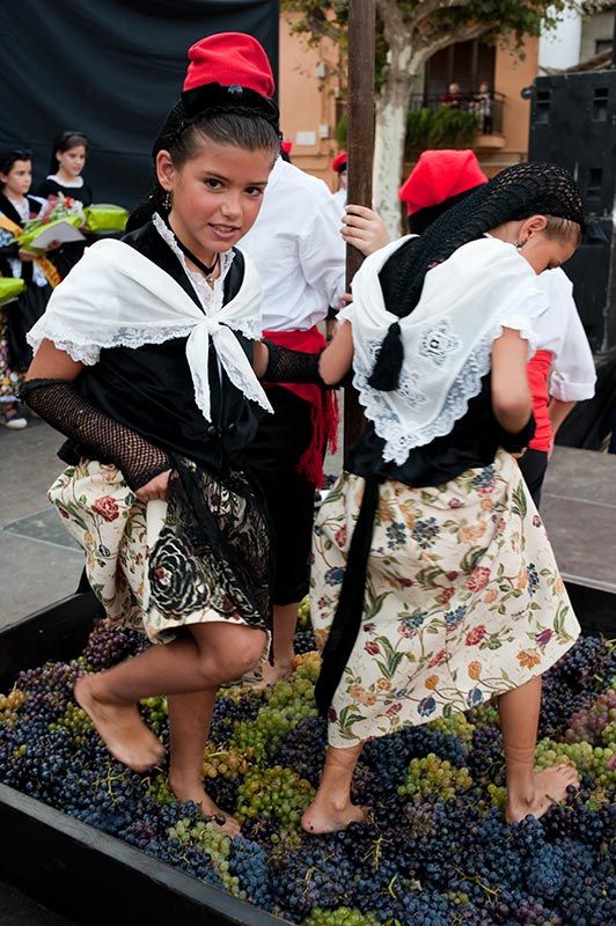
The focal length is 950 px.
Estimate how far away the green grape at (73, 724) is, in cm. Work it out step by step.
Opposite edges: (76, 703), (51, 734)
Actual size ≈ 10.3 cm
Size in the image = √((76 - 51)² + (734 - 703)²) = 40 px
Depth = focal length · actual size / size in the image = 950 · 10.3 / 40 = 244.6 cm
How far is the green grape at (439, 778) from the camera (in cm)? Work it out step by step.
Opposite edges: (400, 786), (470, 786)
Actual size ≈ 16.8 cm
Size in the image = 470 - 400 = 70 px
Depth = focal length · actual size / size in the image = 950 · 16.8 / 70 = 228.0 cm
